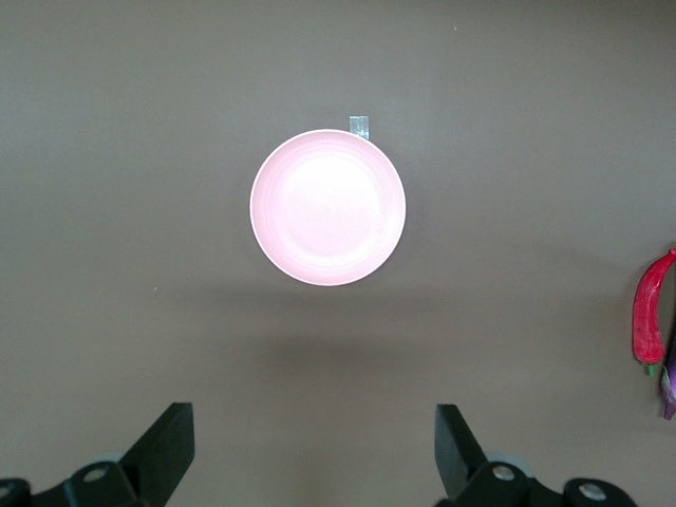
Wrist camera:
The true width of the pink plate at pixel <327, 192> is 0.198 meters.
The picture puts the red chili at pixel <649, 345> at a depth of 0.549 meters.
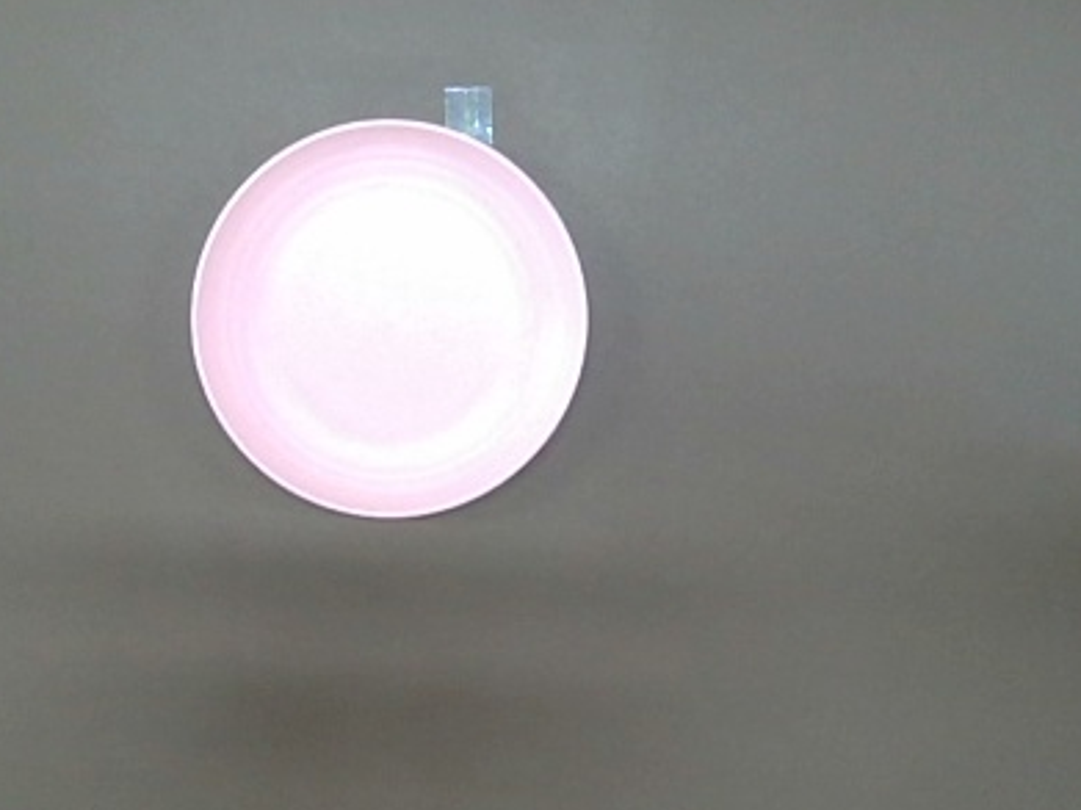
The picture puts the pink plate at pixel <388, 280> at a depth of 0.553 meters.
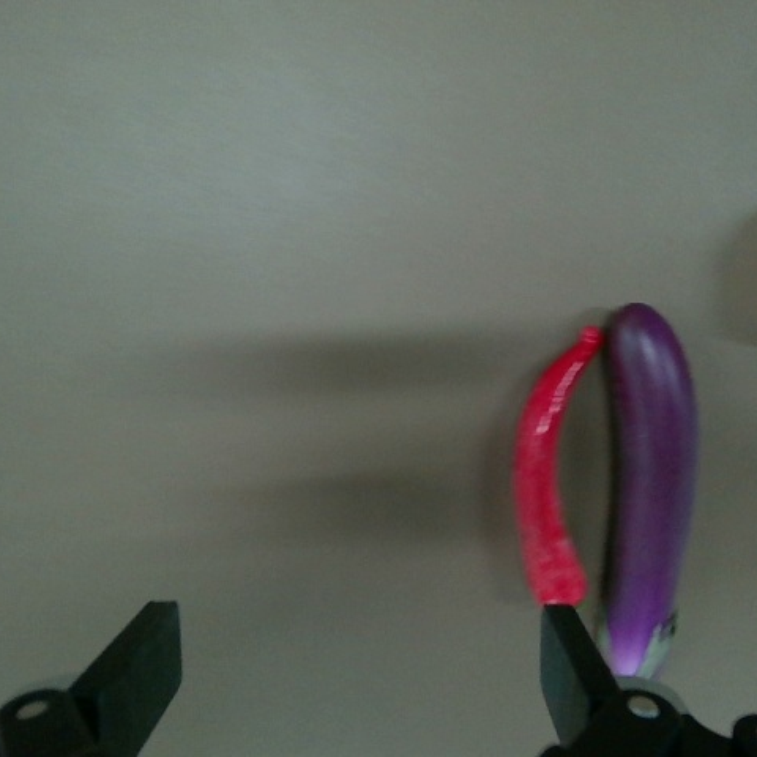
The picture puts the eggplant at pixel <645, 363> at a depth of 0.307 meters.
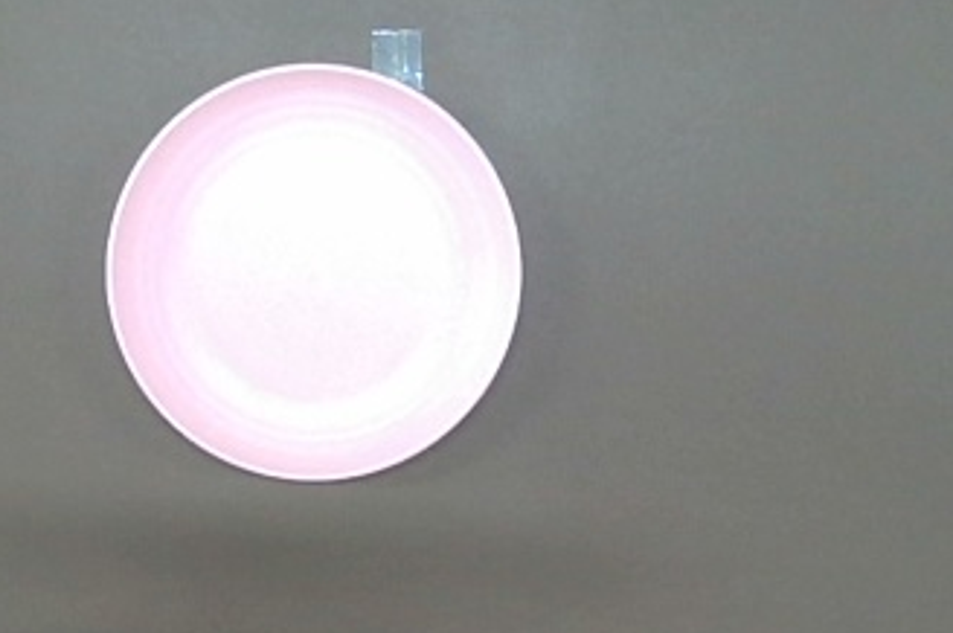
The picture puts the pink plate at pixel <315, 271> at a depth of 0.557 meters.
